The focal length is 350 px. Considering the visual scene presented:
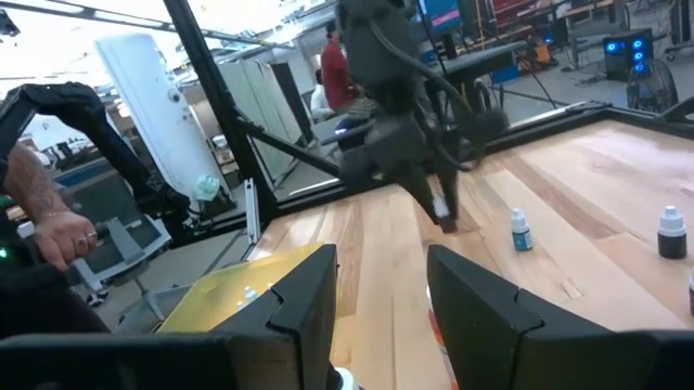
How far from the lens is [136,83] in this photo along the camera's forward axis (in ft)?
9.381

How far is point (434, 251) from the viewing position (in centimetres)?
9.8

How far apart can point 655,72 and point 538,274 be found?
11.085 ft

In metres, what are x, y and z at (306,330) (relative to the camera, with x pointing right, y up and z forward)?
(-0.008, -0.025, 0.065)

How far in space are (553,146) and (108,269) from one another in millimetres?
1660

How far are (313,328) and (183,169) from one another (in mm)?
3280

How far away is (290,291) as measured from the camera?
0.074m

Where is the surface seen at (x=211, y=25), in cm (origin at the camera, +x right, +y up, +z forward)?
(-158.7, 200.9, 409.4)

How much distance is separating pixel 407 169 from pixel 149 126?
3099 millimetres

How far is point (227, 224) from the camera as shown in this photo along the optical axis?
843mm

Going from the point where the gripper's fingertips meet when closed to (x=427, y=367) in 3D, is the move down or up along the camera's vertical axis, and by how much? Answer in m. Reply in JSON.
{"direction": "down", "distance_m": 0.128}

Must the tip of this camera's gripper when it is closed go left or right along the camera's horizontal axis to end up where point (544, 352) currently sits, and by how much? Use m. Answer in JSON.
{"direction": "right", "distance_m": 0.019}

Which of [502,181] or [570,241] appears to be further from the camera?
[502,181]

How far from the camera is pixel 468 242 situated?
0.462 meters

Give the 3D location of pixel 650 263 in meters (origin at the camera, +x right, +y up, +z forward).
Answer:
(0.289, -0.064, 0.331)

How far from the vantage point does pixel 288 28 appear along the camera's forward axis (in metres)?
4.356

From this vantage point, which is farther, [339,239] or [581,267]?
[339,239]

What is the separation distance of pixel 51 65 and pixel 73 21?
0.473m

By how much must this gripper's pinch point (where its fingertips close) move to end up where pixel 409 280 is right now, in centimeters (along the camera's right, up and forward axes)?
(6.4, -8.2, 31.3)

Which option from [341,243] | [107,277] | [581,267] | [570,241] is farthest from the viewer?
[107,277]

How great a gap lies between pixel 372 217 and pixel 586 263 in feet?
1.131

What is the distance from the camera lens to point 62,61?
334.8 centimetres

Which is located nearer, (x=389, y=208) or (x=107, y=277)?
(x=389, y=208)

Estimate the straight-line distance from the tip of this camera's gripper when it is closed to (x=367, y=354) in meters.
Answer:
0.259

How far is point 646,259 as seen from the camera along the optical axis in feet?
1.106

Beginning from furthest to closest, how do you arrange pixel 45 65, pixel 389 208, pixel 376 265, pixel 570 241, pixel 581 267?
pixel 45 65 > pixel 389 208 > pixel 376 265 > pixel 570 241 > pixel 581 267

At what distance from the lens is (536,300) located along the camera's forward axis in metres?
0.067
